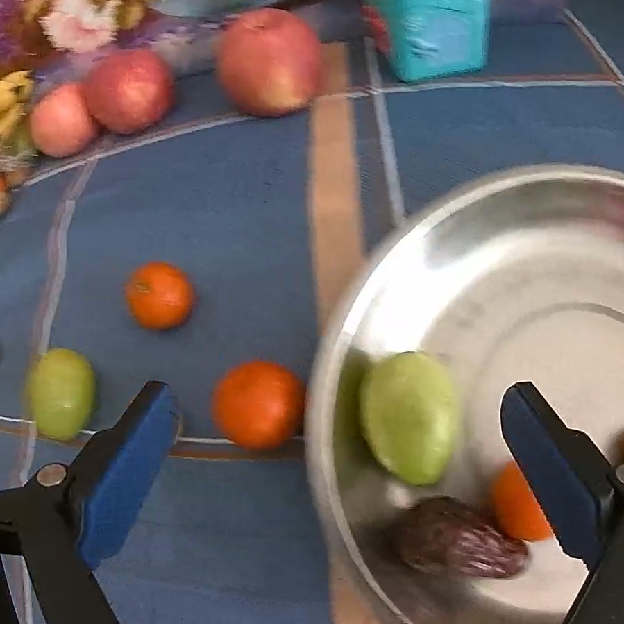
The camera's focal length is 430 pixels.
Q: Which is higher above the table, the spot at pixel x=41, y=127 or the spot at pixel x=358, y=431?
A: the spot at pixel x=41, y=127
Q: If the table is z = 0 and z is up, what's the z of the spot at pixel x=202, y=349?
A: 0.0 centimeters
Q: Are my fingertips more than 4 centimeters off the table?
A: yes
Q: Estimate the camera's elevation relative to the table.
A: 19.0 centimeters
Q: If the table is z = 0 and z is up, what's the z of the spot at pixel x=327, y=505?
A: 3.1 centimeters
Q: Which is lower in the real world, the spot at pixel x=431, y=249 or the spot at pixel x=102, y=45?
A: the spot at pixel x=431, y=249
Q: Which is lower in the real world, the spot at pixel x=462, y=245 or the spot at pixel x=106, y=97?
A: the spot at pixel x=462, y=245
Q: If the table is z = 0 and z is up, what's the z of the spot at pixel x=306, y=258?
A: 0.0 centimeters
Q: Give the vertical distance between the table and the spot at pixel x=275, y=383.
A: 2.7 centimeters
